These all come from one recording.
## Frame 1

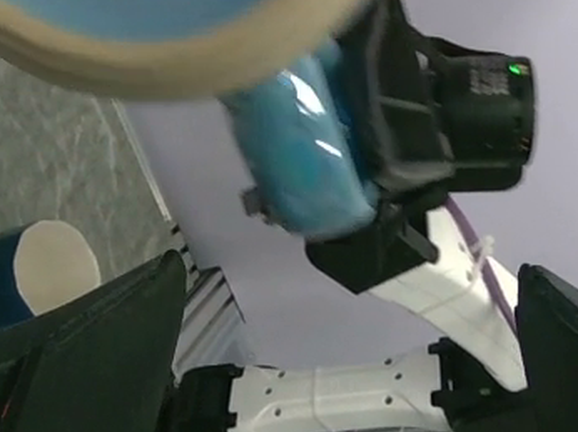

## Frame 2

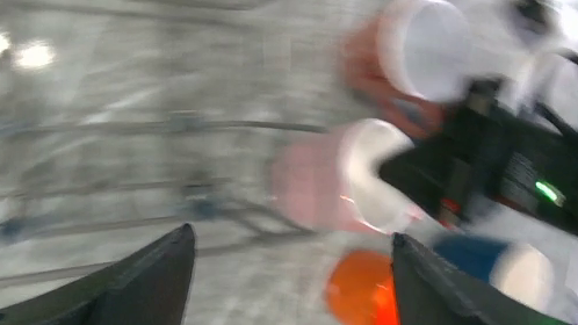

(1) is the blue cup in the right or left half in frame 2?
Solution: Right
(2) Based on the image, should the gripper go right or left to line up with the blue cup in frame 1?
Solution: Left
